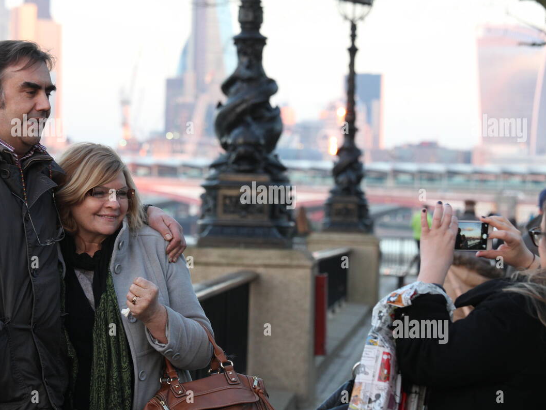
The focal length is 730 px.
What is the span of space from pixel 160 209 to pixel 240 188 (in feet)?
12.9

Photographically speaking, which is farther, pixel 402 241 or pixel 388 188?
pixel 388 188

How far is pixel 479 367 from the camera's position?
6.85 ft

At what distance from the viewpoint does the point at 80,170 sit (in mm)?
2742

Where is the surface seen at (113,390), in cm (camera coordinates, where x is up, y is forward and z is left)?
(-66, 257, 57)

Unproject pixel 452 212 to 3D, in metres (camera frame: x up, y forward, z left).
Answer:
(-0.03, 2.49, -0.62)

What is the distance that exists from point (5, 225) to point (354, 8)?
1244cm

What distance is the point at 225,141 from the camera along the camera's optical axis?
7.26 metres

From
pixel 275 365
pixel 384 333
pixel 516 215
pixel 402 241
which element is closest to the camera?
pixel 384 333

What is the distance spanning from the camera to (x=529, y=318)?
7.00ft

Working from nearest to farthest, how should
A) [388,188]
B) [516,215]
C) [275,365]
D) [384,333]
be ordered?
1. [384,333]
2. [275,365]
3. [516,215]
4. [388,188]

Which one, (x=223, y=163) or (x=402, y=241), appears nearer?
(x=223, y=163)

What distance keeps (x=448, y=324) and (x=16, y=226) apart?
1.43 meters

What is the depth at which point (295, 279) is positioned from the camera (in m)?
6.84

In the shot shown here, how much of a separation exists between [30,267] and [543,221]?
1668mm

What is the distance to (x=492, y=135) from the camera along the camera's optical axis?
961cm

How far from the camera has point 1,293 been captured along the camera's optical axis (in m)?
2.36

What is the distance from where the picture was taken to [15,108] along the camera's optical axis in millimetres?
2548

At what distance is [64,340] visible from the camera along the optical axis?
257cm

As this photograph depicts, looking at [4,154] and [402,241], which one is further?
[402,241]

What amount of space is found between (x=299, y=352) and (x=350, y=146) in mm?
9224

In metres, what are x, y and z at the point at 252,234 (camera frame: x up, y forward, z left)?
(-0.29, 7.07, 0.20)

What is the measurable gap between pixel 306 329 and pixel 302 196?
71.0m
